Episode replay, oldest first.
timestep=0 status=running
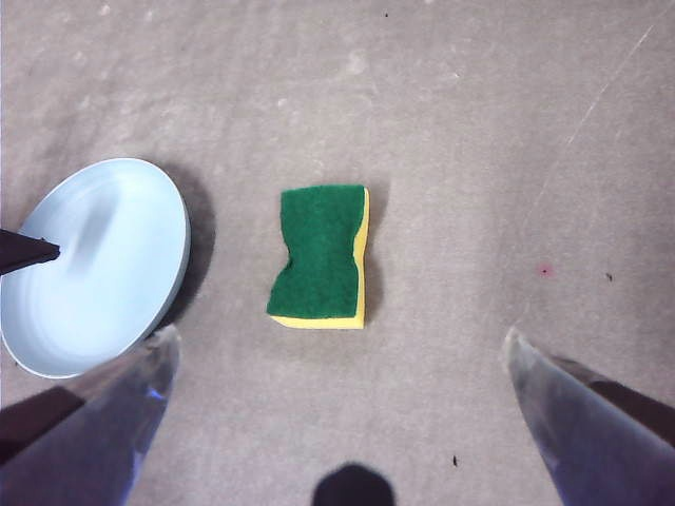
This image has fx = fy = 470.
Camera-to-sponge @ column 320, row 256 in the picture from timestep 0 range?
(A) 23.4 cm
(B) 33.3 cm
B
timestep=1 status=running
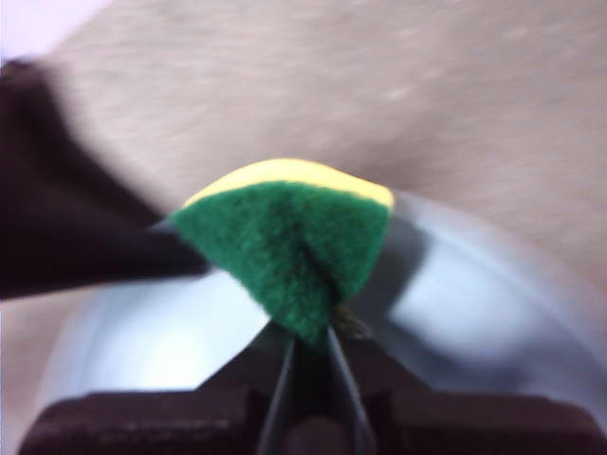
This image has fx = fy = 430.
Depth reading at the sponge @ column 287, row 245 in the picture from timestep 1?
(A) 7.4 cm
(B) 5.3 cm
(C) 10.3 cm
C
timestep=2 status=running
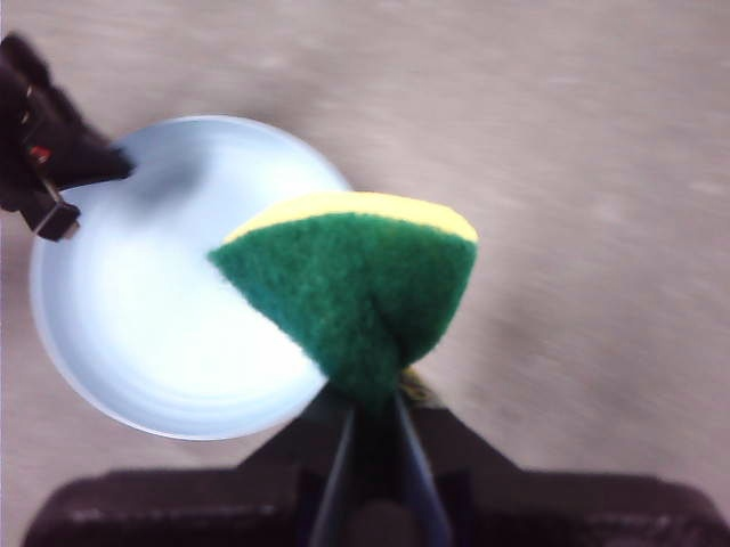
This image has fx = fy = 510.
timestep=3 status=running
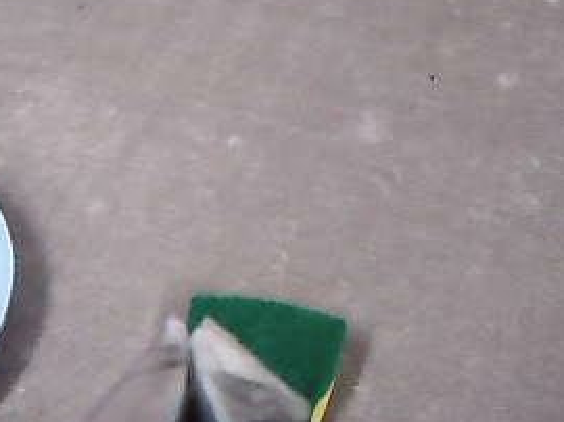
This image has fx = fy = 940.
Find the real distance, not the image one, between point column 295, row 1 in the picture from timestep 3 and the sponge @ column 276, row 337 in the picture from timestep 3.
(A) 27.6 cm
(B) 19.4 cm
A
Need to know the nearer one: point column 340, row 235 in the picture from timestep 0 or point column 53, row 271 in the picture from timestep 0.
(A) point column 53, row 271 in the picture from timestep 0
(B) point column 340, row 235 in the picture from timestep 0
B
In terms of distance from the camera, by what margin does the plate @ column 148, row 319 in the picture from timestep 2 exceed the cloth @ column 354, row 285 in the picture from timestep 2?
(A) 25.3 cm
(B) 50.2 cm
A
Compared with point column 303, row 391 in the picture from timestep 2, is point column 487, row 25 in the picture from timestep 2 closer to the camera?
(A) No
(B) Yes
A
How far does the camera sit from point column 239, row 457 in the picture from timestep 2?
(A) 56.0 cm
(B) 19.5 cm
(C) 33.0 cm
C
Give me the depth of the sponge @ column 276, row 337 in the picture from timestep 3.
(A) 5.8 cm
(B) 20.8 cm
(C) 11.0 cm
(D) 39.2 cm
D
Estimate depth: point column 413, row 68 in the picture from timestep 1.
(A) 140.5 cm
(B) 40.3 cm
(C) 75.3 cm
B
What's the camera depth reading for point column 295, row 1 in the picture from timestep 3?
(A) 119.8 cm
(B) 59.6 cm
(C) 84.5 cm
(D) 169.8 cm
B
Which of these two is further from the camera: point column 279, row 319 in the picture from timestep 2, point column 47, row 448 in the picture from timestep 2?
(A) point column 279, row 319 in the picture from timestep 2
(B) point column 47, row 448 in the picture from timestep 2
B
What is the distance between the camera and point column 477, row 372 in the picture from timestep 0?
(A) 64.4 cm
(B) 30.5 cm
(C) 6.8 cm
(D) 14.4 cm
B
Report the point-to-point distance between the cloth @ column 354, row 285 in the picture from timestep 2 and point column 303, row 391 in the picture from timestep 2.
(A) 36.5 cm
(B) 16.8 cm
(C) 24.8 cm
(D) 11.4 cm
C
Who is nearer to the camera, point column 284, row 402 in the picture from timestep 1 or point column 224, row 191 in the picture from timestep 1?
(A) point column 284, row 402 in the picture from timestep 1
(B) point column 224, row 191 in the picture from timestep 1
A
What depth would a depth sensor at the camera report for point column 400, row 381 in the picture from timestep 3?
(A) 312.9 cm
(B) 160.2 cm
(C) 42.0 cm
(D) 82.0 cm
C
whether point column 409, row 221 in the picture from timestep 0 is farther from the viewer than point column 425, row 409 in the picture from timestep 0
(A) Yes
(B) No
A
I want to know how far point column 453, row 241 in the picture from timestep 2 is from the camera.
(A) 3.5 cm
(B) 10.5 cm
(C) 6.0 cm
B
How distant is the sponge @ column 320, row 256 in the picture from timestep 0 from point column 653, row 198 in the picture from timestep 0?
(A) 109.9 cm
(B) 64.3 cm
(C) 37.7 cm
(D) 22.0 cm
D
